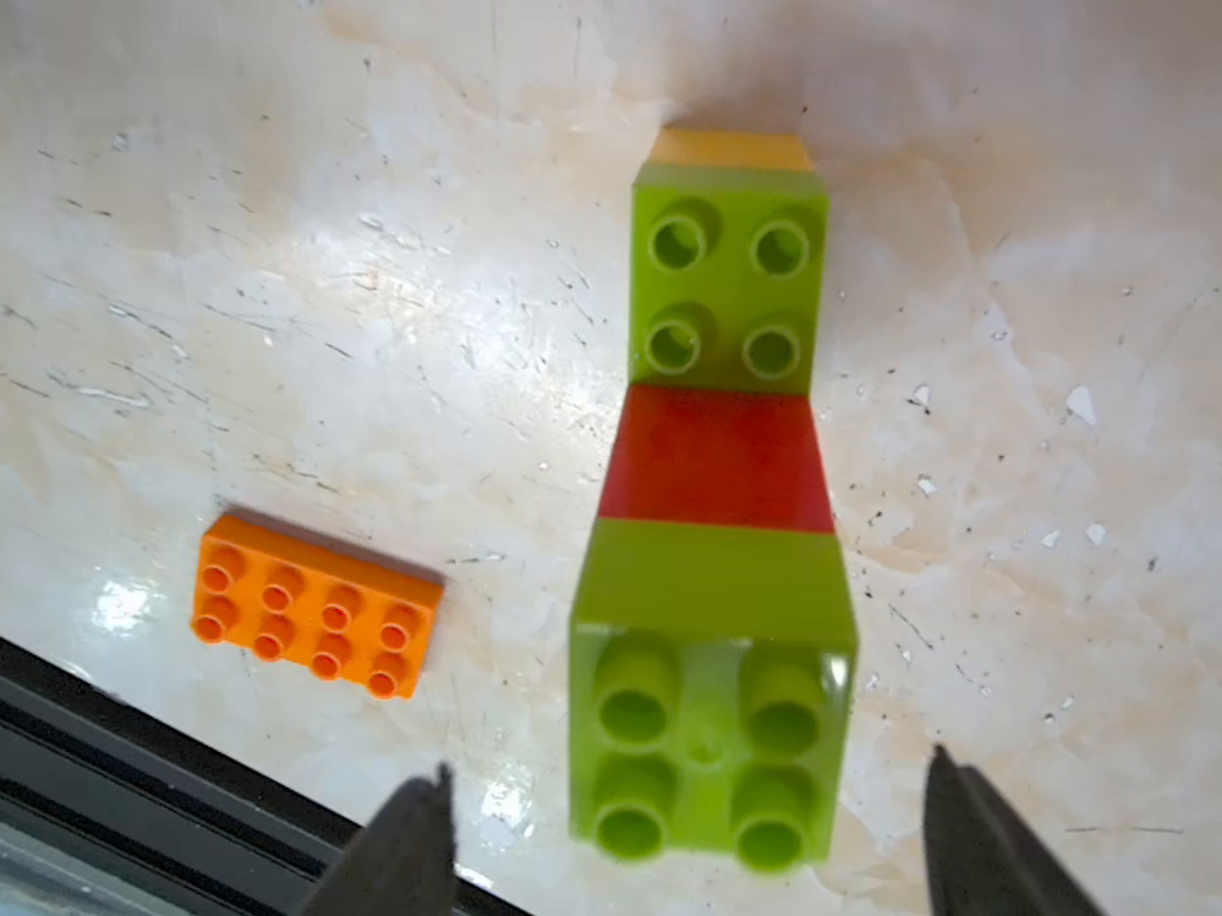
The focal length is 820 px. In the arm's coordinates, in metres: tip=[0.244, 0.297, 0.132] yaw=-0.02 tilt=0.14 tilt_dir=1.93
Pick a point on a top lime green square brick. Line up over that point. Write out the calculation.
Top lime green square brick: pixel (711, 738)
Where the gripper would land: (692, 822)
Gap right in the picture ≈ 0.002 m
Gap up in the picture ≈ 0.012 m
Picture right, in the arm's axes = (cos(yaw), sin(yaw)) = (cos(-0.02), sin(-0.02)) = (1.000, -0.020)
Picture up, in the arm's axes = (-sin(yaw), cos(yaw)) = (0.020, 1.000)
Move = gap right × picture right + gap up × picture up = 0.002 × (1.000, -0.020) + 0.012 × (0.020, 1.000) = (0.002, 0.012) m
New position = tip + move = (0.244, 0.297) + (0.002, 0.012) = (0.246, 0.309) m
Length of the move = √(0.002² + 0.012²) = 0.012 m
Lined up to begin with (within 0.02 m)? 0.012 < 0.02, so yes
